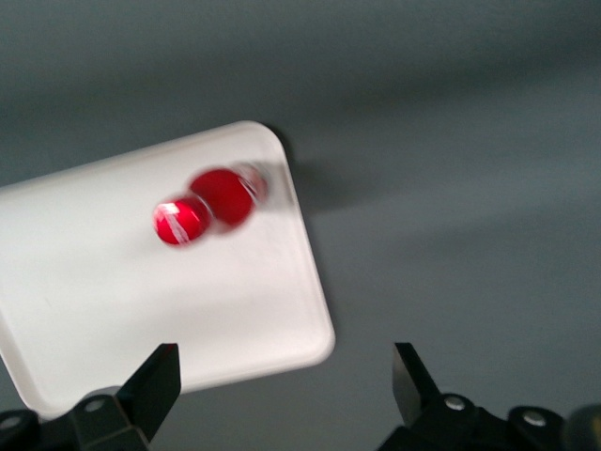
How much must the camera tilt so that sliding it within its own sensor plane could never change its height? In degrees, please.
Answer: 13 deg.
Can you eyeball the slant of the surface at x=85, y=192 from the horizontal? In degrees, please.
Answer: 1 deg.
